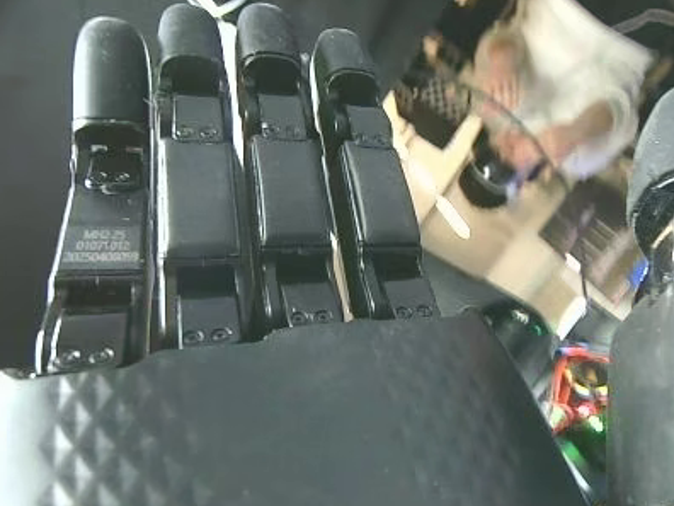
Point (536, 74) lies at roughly 1.3 m from the camera.
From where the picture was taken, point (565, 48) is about 1.3 m away.
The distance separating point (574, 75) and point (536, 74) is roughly 0.1 m.
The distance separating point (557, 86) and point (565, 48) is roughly 0.1 m.
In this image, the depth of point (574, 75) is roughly 1.3 m.
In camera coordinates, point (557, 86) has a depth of 1.3 m.
